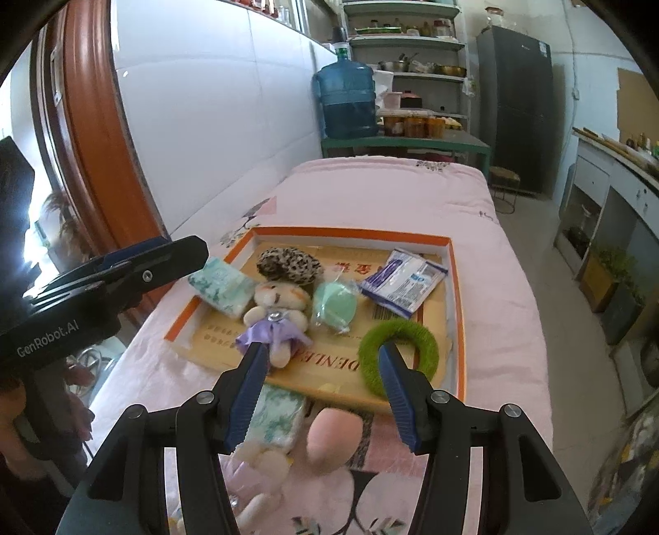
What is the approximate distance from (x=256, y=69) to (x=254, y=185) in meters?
0.354

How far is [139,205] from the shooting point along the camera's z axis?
29.0 centimetres

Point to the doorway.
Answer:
(44, 180)

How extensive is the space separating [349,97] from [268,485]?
4.295ft

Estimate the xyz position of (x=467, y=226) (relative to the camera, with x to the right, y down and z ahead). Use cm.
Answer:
(24.8, -9.7, 38.7)

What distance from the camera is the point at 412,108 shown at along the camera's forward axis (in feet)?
3.134

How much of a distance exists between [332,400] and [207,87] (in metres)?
0.572

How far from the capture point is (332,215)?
1.494 feet

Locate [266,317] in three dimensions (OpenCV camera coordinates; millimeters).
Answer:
(-59, 35, 249)

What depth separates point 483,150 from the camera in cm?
89.5

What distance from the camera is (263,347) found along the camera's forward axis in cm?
11.5

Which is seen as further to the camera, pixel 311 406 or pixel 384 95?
pixel 384 95

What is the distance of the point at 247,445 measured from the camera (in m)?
0.158

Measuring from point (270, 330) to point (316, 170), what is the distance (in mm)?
567

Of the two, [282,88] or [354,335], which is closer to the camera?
[354,335]

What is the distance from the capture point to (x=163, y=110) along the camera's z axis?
0.281m

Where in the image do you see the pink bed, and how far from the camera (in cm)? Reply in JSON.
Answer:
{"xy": [391, 197], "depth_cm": 49.2}

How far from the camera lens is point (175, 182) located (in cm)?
35.3

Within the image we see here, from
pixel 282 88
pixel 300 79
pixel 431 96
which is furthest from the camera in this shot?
pixel 431 96
